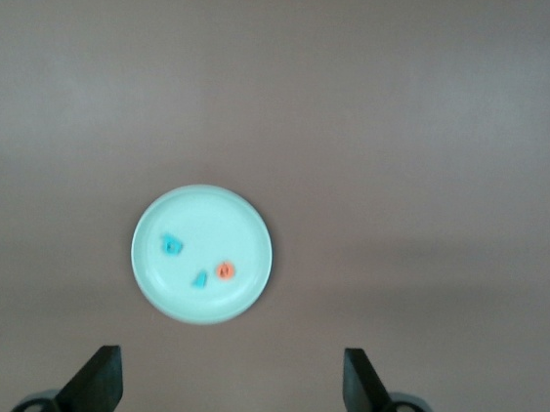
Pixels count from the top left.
Q: How far apart are the jaw tips and the green plate at <201, 249>? No need to be exact. Tell me briefly.
A: 40 cm.
